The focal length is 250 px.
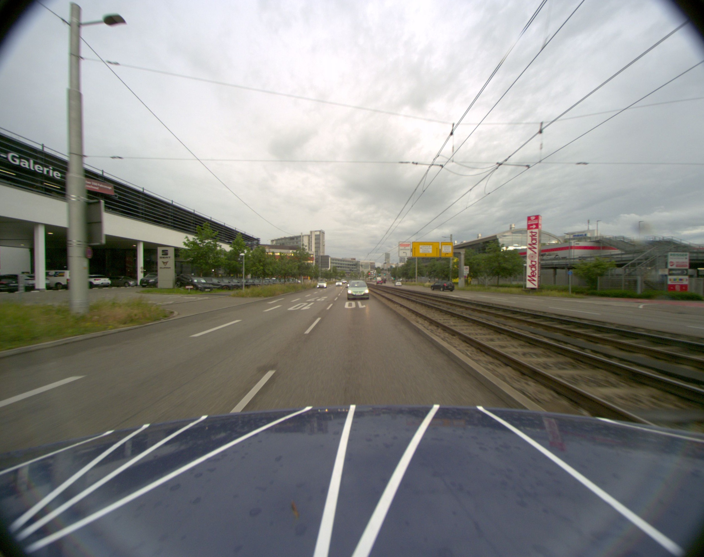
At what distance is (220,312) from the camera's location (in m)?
14.6

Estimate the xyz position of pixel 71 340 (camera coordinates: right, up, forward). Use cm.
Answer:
(-833, -174, 731)

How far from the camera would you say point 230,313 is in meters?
13.9

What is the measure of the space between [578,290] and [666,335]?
31539 mm

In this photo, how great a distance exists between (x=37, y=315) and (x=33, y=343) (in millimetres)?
1623

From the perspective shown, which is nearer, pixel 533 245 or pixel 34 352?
pixel 34 352

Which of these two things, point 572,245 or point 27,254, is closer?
point 27,254

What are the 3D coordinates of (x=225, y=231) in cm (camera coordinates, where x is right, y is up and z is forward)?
(-2761, 1073, 5333)

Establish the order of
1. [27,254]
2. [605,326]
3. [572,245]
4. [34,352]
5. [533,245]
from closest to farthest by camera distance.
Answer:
[34,352] < [605,326] < [533,245] < [27,254] < [572,245]

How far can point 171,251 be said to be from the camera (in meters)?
27.2

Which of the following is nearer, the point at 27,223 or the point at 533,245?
the point at 27,223

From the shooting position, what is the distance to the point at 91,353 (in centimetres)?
633

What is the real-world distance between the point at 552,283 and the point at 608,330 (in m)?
36.6

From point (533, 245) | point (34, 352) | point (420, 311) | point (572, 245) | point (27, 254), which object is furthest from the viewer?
point (572, 245)

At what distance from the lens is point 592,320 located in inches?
389

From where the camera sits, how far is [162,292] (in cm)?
2387

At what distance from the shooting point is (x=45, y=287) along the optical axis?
72.8 feet

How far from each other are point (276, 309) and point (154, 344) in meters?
7.94

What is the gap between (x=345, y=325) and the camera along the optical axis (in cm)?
910

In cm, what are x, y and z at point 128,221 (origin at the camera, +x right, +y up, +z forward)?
(-2735, 723, 3011)

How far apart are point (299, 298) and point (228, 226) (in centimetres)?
4043

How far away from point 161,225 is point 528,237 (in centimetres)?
5107

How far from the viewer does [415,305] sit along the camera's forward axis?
15555 mm
